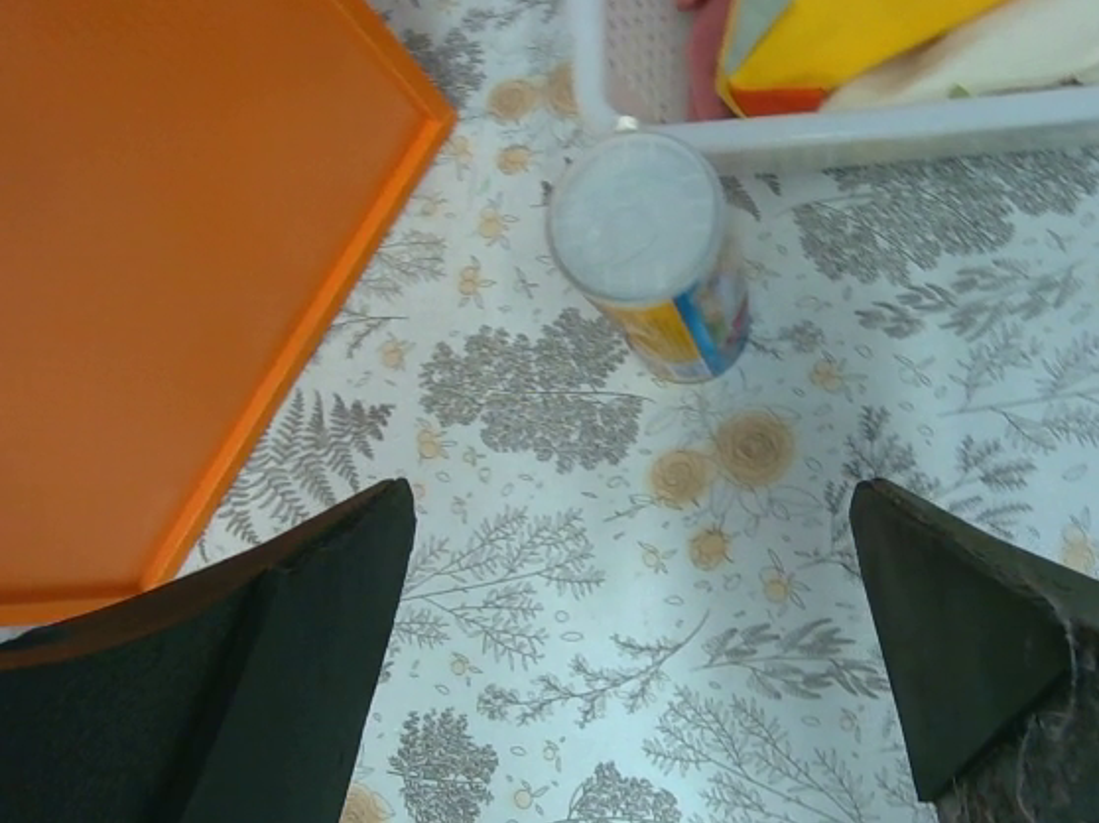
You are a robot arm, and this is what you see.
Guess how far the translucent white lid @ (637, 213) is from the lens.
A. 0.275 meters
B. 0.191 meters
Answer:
A. 0.275 meters
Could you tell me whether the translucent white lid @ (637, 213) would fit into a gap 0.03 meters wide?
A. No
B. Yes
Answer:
A. No
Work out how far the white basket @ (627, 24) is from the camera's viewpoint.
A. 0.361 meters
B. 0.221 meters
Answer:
A. 0.361 meters
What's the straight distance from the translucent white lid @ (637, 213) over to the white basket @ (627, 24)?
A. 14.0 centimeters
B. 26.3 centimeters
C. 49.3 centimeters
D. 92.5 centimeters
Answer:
A. 14.0 centimeters
